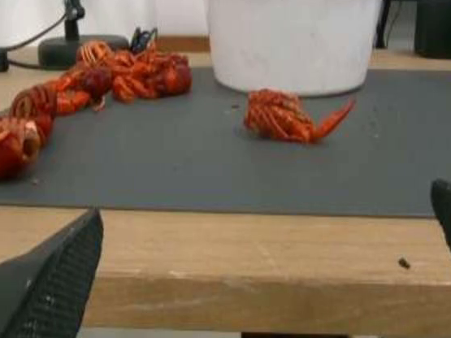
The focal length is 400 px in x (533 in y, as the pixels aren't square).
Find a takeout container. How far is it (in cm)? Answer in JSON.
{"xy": [297, 36], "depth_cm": 39.0}
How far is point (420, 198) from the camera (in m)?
0.221
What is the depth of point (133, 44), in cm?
65.7
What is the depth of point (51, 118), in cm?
31.1
